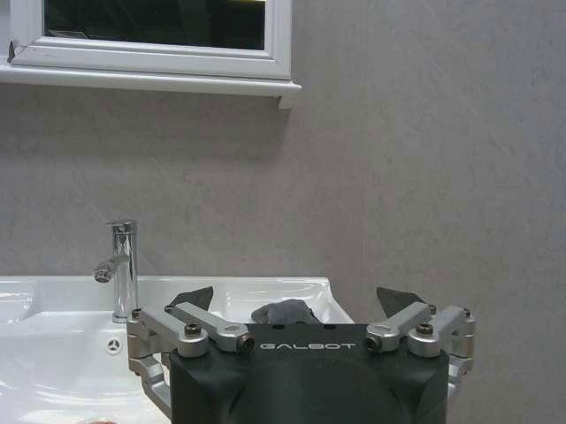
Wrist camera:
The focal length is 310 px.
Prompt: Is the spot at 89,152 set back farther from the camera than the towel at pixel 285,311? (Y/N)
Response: Y

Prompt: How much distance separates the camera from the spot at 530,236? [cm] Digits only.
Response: 71.0

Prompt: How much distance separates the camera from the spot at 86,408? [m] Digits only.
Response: 0.474

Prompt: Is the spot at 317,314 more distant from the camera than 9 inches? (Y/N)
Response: Y

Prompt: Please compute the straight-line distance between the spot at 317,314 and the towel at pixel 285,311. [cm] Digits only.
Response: 8.6

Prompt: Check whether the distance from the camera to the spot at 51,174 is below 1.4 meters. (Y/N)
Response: Y

